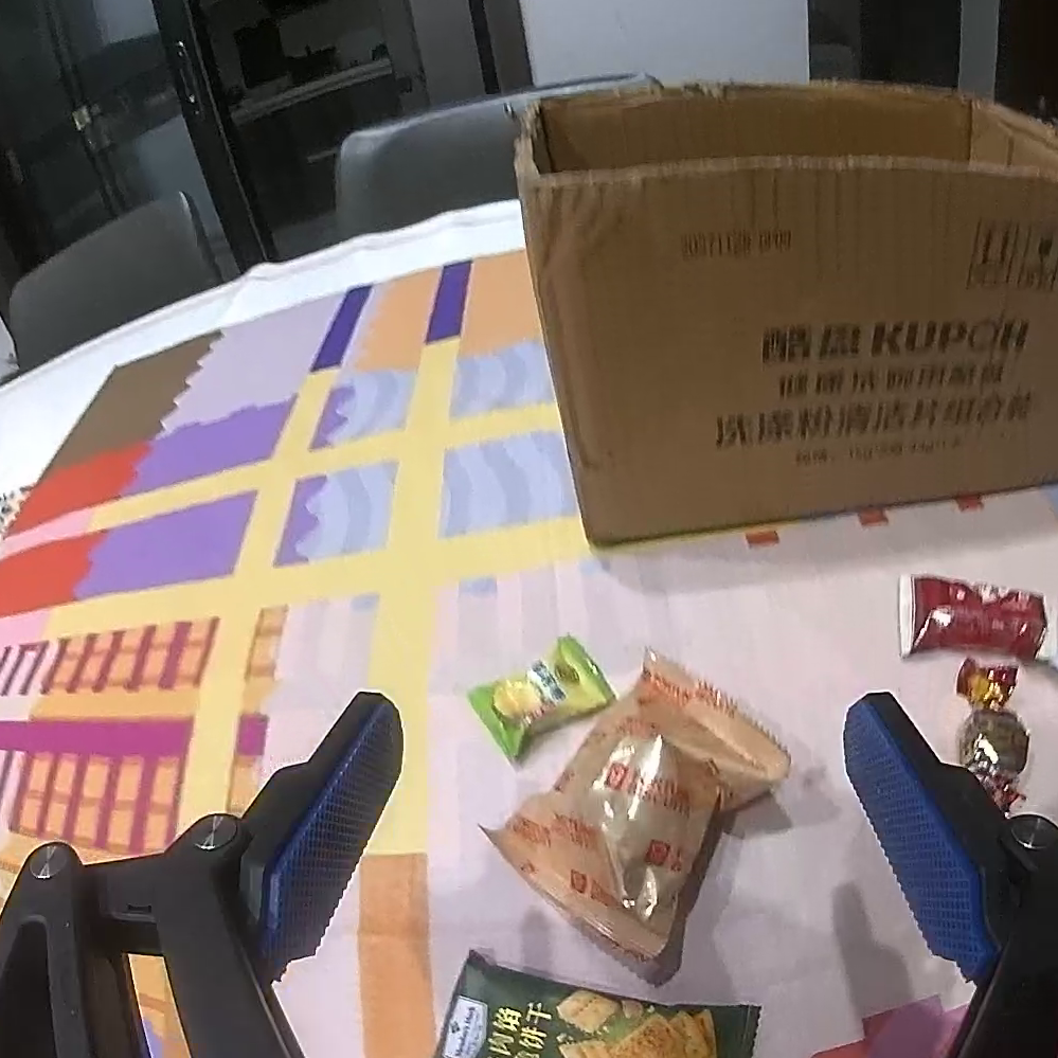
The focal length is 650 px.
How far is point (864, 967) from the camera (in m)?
0.149
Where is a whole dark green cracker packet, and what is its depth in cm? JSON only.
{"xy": [594, 1057], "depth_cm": 13.2}
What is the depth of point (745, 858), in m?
0.179
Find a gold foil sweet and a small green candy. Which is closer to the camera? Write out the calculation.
Gold foil sweet: at (991, 729), depth ≈ 17.7 cm
Small green candy: at (538, 697), depth ≈ 21.1 cm
Compare the depths: 17.7 < 21.1
Closer: gold foil sweet
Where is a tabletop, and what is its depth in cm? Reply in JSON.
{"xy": [133, 400], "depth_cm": 44.0}
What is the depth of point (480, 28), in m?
1.028
